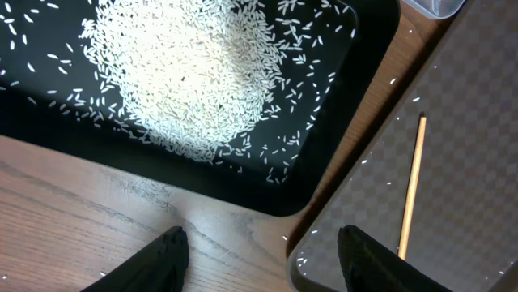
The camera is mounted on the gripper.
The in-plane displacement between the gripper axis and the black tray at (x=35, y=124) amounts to 17.0 cm to the left and 0.1 cm up.
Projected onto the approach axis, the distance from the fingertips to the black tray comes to 11.2 cm.
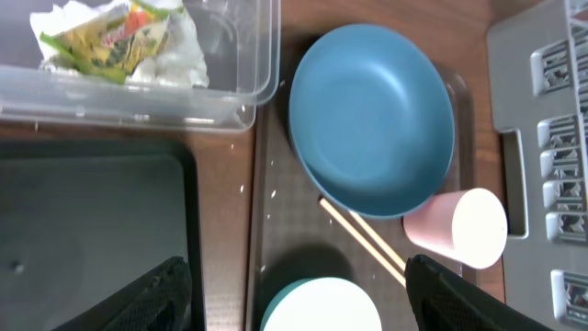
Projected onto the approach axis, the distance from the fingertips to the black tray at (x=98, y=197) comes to 14.4 cm.
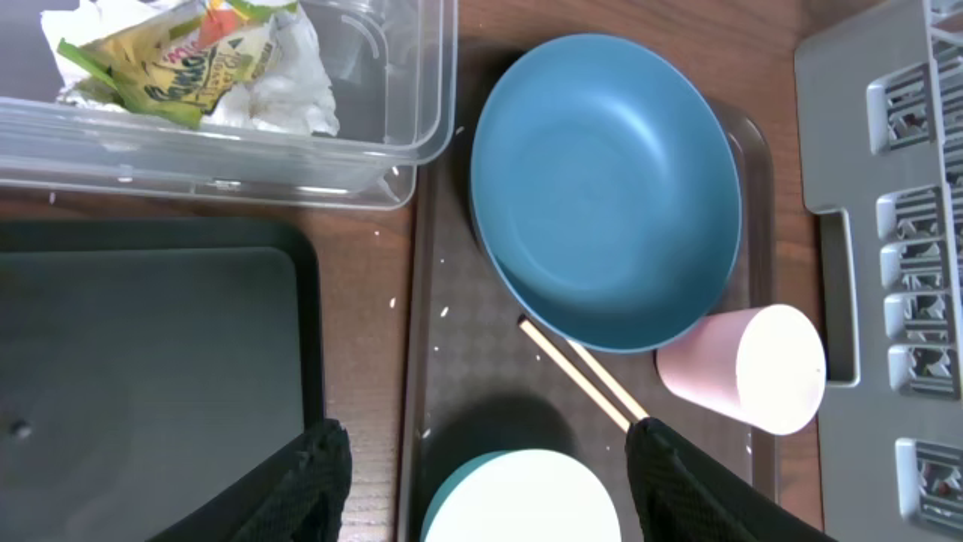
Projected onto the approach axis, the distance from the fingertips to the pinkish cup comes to 16.1 cm.
